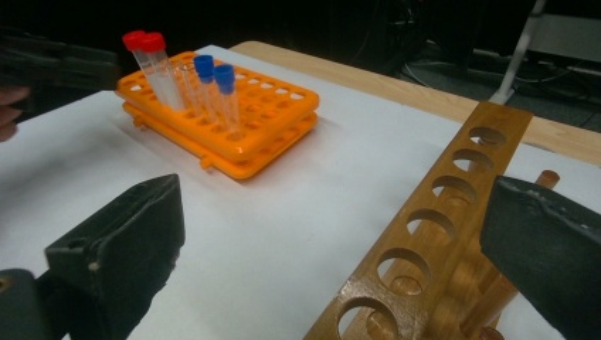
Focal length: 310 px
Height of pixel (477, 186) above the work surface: 3.4 inches
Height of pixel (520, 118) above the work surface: 3.4 inches
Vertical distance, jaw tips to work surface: 5.1 inches
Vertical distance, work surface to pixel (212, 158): 0.8 inches
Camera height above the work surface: 8.3 inches
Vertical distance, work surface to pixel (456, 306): 0.6 inches
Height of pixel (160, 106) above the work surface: 1.9 inches
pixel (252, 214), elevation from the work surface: 0.0 inches
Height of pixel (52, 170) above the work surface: 0.0 inches
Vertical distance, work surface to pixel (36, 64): 4.9 inches
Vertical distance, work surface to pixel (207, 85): 3.7 inches
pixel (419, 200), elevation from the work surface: 3.4 inches
